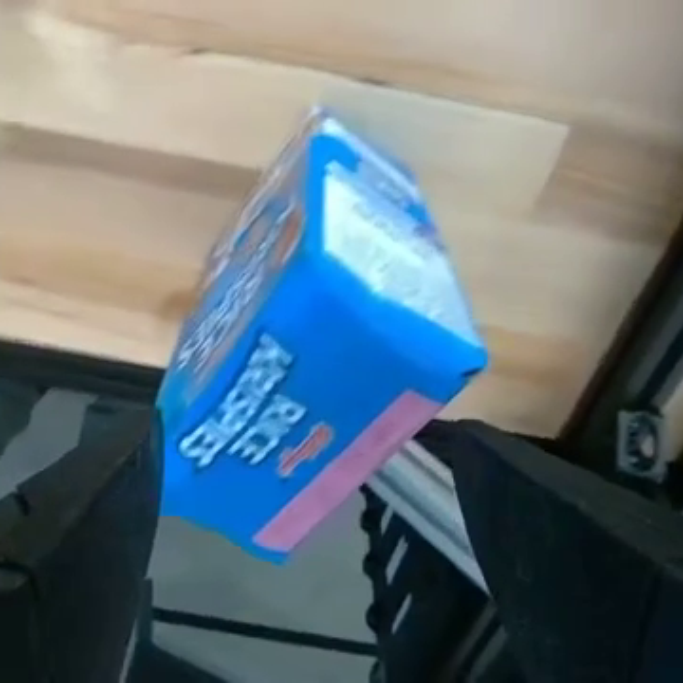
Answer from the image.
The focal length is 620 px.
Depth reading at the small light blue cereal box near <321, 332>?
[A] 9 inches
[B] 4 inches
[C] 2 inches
B
